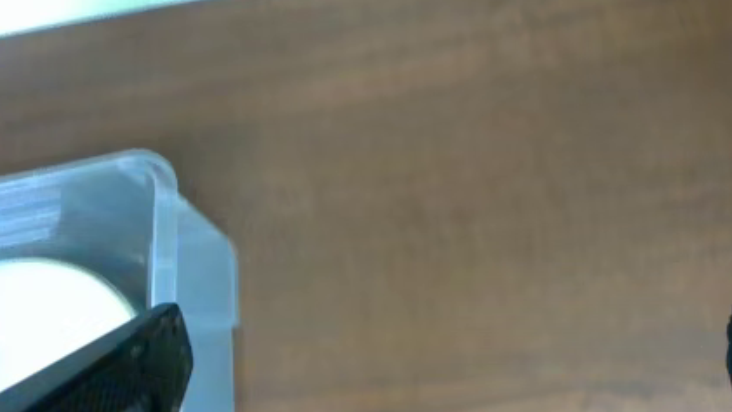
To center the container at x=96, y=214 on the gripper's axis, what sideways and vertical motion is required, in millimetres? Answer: Left: 240 mm; down: 141 mm.
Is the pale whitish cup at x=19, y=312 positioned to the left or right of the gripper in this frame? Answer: Left.
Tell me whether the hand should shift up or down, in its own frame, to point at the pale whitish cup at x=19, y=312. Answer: Down.
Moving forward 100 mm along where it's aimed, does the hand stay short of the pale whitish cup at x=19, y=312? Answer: Yes.
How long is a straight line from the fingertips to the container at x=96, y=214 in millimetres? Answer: About 374 mm.
